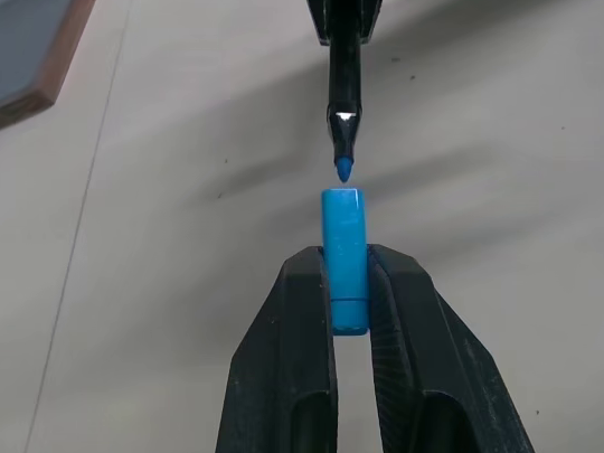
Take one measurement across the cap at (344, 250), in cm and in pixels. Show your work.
Real span: about 3.2 cm
Edge pixels: (342, 189), (348, 334)
Span in pixels = sqrt((348 - 342)^2 + (334 - 189)^2) = 145 px
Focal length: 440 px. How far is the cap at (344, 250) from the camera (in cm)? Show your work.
Depth = focal length * real span / span in pixels = 440 * 3.2 / 145 = 9.7 cm
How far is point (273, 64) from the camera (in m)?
0.28
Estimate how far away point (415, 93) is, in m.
0.22
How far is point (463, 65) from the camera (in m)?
0.22
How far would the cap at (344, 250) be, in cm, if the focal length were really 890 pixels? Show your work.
Depth = focal length * real span / span in pixels = 890 * 3.2 / 145 = 19.6 cm
